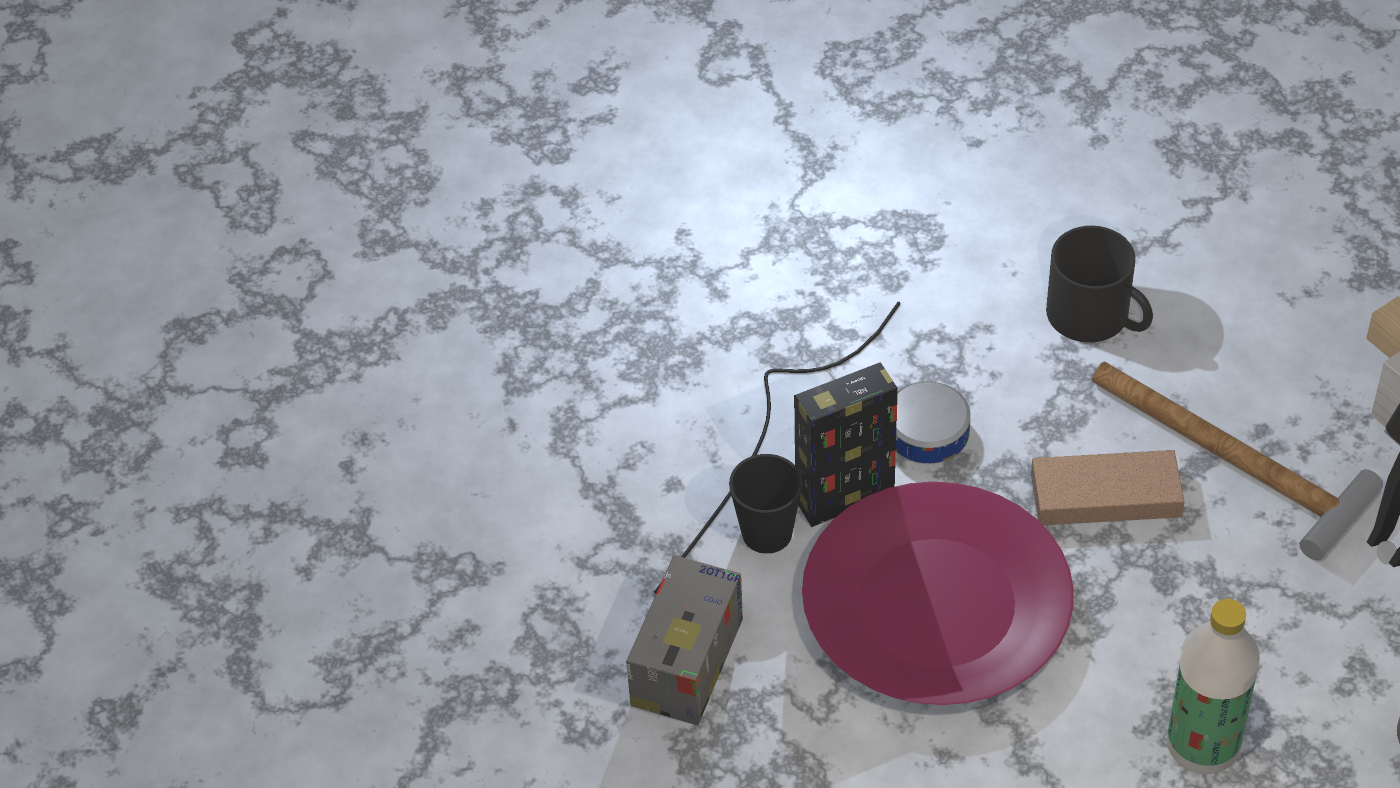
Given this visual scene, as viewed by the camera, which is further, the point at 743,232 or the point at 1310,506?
the point at 743,232

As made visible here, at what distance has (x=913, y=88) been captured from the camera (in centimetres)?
321.4

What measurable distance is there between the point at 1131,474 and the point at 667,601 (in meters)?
0.49

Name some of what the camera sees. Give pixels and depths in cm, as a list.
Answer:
- box (845,441): 275.4 cm

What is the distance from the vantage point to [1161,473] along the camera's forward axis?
2.83m

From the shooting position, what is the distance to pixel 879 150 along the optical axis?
3.16 m

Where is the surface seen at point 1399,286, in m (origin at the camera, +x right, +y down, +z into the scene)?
(0.738, -0.113, 3.008)

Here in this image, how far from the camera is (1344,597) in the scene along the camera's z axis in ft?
9.07

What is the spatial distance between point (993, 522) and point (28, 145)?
1187 millimetres

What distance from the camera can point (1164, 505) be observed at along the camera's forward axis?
2813mm

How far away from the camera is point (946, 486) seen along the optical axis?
111.59 inches

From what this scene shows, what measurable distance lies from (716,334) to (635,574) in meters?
0.32

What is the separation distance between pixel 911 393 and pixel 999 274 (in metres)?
0.22

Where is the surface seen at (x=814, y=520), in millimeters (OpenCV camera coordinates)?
(114, 126, 2831)

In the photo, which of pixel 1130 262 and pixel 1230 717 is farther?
pixel 1130 262

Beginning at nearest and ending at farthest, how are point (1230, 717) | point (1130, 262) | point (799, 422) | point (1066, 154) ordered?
point (1230, 717)
point (799, 422)
point (1130, 262)
point (1066, 154)

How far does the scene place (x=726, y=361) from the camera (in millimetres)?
2976

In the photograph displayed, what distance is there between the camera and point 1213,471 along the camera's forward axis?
9.399 feet
